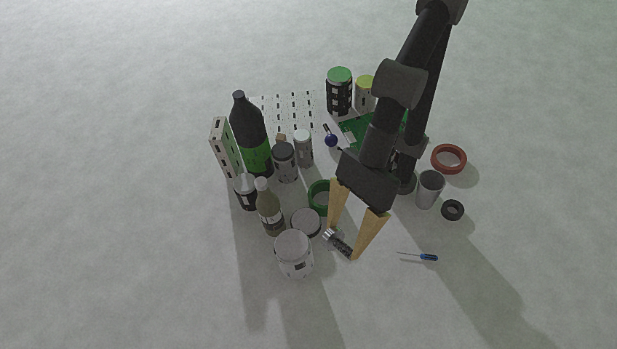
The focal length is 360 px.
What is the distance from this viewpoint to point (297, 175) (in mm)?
1084

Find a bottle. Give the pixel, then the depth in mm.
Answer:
(251,136), 936 mm

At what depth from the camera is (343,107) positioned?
118.8 centimetres

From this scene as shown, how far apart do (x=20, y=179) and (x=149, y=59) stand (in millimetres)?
658

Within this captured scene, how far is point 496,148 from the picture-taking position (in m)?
1.103

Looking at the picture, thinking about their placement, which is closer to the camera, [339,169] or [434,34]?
[434,34]

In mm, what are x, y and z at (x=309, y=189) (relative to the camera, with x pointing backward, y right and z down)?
(-1011, 3, 42)

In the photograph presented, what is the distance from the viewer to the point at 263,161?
1.034 meters

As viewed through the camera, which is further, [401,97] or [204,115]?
[204,115]

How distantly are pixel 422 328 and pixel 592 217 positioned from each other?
563 millimetres

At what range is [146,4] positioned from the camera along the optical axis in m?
1.754

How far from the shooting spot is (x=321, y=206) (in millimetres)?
976

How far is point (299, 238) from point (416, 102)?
0.434 metres

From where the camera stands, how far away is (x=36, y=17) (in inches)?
69.43

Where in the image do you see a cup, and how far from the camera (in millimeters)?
(431, 183), 977 millimeters

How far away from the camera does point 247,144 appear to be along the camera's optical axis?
0.960 meters

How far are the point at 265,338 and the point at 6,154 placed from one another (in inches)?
44.26

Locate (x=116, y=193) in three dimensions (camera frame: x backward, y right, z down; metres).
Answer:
(-1.112, -0.598, 0.060)

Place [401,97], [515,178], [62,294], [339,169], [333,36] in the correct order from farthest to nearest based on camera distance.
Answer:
[333,36]
[515,178]
[62,294]
[339,169]
[401,97]

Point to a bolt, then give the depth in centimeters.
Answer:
(336,241), 68.6 centimeters

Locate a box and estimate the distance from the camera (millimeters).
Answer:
(225, 147), 998 millimeters
